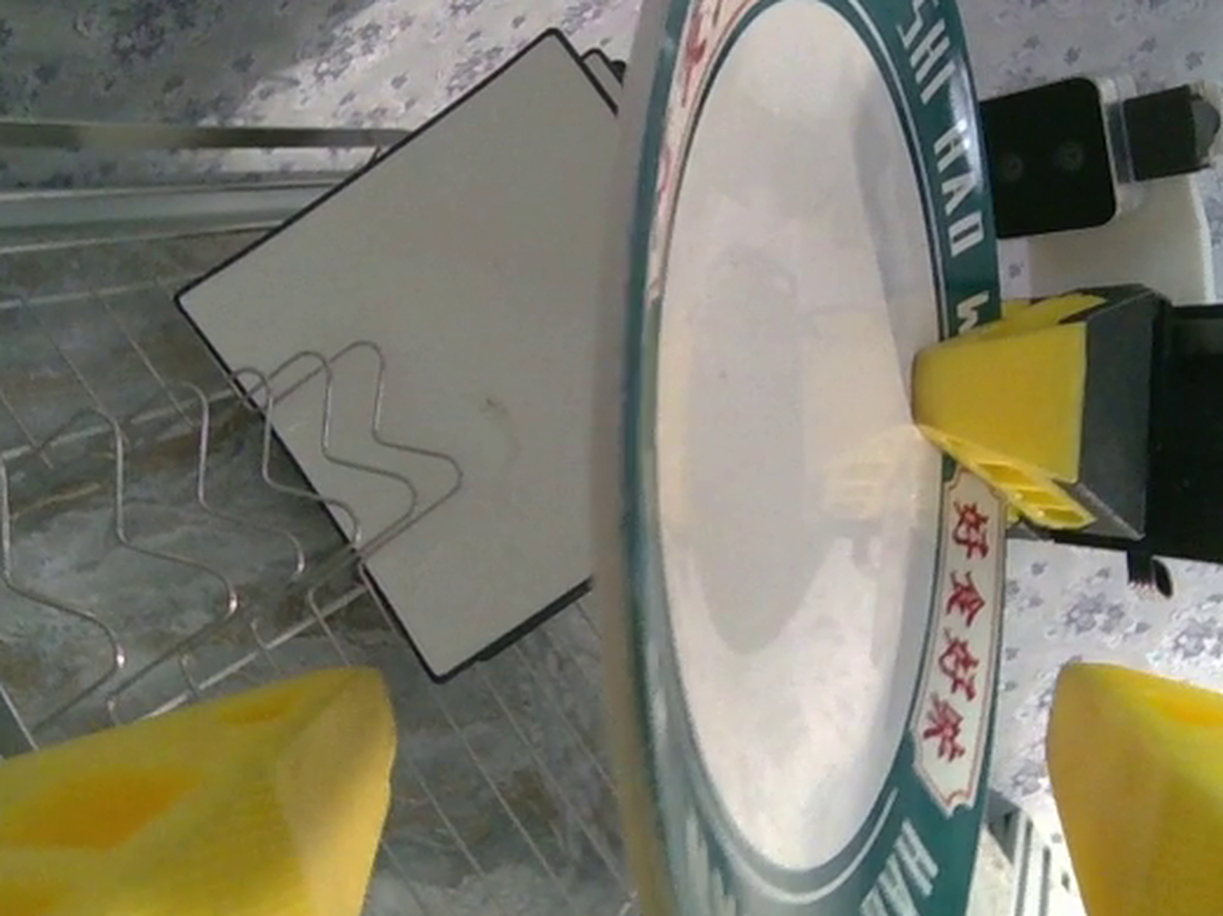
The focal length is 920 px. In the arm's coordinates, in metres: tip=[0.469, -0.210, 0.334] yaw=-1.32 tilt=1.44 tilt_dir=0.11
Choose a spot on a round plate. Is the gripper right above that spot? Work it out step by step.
Round plate: at (802, 591)
Spot straight below the gripper: below the image
Offset right in the image ≈ 0.033 m
Offset up in the image ≈ 0.044 m
Image right, in the arm's axes = (cos(yaw), sin(yaw)) = (cos(-1.32), sin(-1.32)) = (0.248, -0.969)
Image up, in the arm's axes = (-sin(yaw), cos(yaw)) = (0.969, 0.248)
Move = offset right × image right + offset up × image up = 0.033 × (0.248, -0.969) + 0.044 × (0.969, 0.248) = (0.051, -0.021) m
New position = tip + move = (0.469, -0.210) + (0.051, -0.021) = (0.520, -0.231) m
Distance to move = √(0.051² + (-0.021)²) = 0.055 m
Lined up (within 0.02 m)? 0.055 ≥ 0.02, so no
